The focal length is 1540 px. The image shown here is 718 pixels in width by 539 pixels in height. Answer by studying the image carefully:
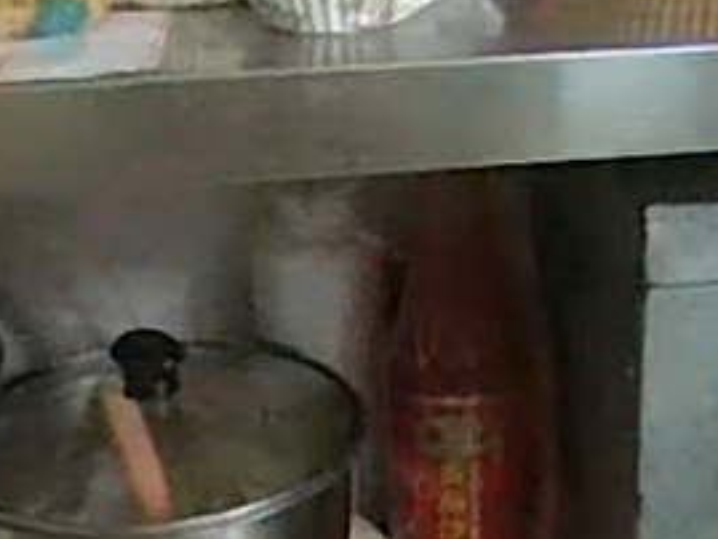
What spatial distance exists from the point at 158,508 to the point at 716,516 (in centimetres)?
27.6

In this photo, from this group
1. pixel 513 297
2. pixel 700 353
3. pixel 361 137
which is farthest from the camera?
pixel 513 297

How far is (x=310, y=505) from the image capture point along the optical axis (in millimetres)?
708

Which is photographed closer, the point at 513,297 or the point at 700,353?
the point at 700,353

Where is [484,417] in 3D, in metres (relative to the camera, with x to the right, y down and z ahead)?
(0.062, 0.073, 0.753)

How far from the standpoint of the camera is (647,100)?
1.820 ft

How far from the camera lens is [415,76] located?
0.546 m

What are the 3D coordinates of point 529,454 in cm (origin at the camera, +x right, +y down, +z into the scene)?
(8.6, 9.4, 77.1)

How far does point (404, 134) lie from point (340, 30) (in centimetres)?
4.6

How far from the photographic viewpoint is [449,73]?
1.796ft

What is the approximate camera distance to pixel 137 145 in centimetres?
82.4

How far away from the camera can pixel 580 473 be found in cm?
75.6

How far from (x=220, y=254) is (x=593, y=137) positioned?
1.088 ft

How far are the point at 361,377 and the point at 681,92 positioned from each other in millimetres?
281

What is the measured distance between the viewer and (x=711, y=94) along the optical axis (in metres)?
0.553

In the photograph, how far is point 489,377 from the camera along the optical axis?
0.751 metres

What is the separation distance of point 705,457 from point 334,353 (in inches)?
8.83

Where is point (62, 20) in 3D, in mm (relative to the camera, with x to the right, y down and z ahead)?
(-109, -91, 585)

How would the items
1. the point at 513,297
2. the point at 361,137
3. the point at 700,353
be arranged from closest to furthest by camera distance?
the point at 361,137 → the point at 700,353 → the point at 513,297

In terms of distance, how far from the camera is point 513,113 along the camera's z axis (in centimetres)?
55.2

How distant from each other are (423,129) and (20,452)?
0.333 metres

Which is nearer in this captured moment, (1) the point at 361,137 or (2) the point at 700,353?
(1) the point at 361,137
